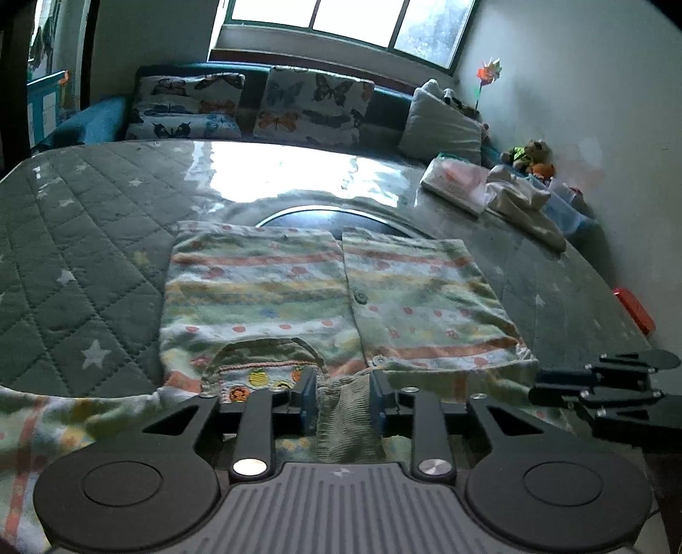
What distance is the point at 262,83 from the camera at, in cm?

Maybe 141.3 cm.

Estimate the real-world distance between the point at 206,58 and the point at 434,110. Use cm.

I'd say 145.1 cm.

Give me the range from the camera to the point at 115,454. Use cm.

I'd estimate 5.3 cm.

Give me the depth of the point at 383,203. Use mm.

I'd say 442 mm.

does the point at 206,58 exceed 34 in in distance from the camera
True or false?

true

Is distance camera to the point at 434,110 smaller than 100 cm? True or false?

false

